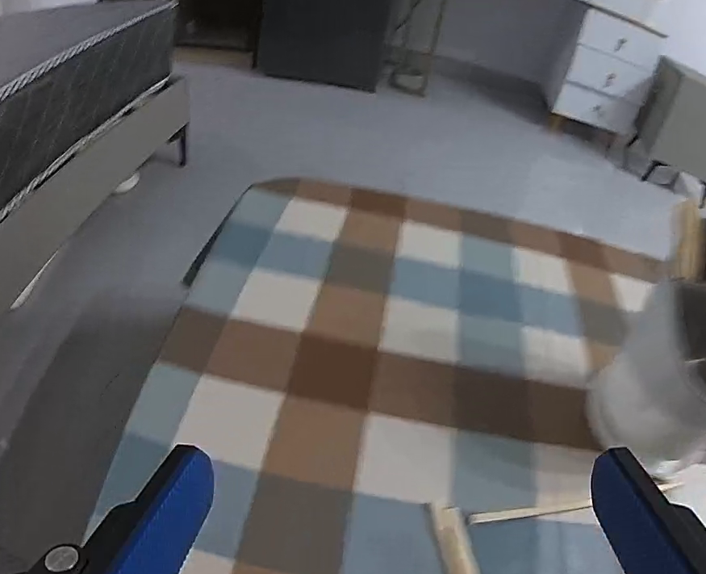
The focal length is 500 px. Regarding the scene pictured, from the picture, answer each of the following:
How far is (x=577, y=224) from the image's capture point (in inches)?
51.78

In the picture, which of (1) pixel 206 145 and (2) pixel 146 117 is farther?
(1) pixel 206 145

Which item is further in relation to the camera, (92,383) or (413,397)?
(92,383)

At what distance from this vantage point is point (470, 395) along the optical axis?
36.8 centimetres

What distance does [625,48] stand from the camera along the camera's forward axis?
5.021 feet

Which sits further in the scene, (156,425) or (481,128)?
(481,128)

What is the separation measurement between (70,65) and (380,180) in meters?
0.846

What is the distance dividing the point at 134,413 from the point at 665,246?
4.984ft

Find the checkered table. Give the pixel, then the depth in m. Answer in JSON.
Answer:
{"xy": [369, 353], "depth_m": 0.390}

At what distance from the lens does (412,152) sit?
4.865ft

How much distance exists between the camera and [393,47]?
6.605 feet

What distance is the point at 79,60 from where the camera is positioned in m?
0.701

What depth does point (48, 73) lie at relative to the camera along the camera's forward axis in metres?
0.633

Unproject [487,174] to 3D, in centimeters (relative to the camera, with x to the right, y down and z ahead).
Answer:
(40.3, -34.5, 145.2)

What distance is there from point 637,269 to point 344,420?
42.7cm

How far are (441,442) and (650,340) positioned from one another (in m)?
0.163

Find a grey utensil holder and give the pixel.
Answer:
(696,349)

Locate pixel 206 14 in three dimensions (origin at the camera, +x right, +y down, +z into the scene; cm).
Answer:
(-61.9, -112.0, 177.5)

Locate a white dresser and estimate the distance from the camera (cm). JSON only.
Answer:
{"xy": [611, 57], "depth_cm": 156.7}

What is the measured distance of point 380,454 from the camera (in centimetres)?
32.2

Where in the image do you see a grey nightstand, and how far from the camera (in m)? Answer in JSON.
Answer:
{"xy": [692, 127], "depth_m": 1.456}
